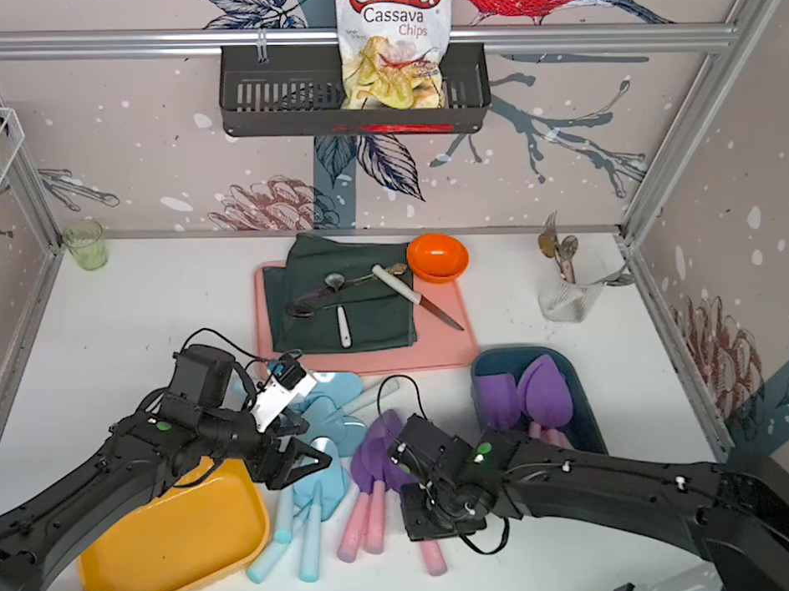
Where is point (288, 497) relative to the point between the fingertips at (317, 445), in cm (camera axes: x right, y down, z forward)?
-4.0, 8.8, 5.1
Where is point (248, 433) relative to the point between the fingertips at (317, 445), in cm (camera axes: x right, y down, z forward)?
-8.3, -3.5, -7.7
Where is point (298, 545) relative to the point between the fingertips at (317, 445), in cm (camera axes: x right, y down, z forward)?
-2.5, 14.6, 3.1
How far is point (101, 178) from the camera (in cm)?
118.9
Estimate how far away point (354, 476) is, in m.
0.902
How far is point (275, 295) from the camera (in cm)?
112.2
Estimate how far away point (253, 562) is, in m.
0.797
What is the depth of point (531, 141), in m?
1.150
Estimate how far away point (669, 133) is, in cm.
109.4
